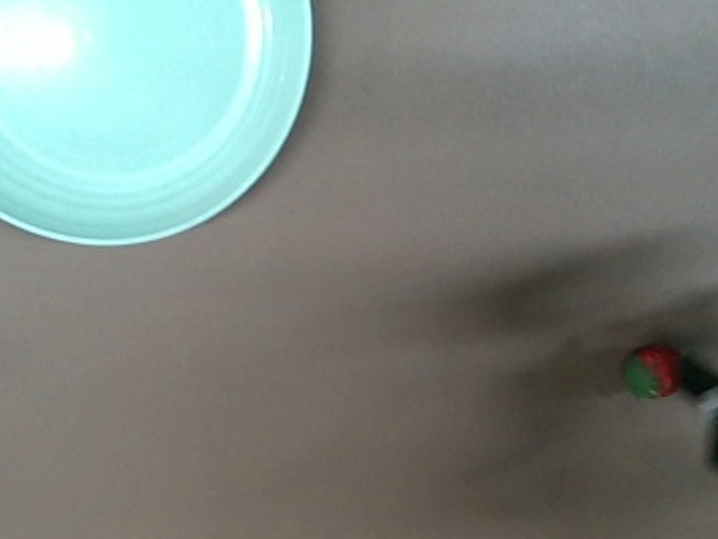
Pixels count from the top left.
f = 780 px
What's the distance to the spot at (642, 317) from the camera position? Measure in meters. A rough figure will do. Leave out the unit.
0.48

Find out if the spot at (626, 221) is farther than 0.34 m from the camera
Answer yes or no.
yes

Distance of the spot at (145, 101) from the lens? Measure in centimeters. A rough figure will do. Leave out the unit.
39

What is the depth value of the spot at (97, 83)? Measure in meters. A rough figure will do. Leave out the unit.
0.38

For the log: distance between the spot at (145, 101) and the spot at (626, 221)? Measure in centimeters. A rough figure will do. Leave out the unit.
27

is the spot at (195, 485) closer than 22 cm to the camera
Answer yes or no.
no

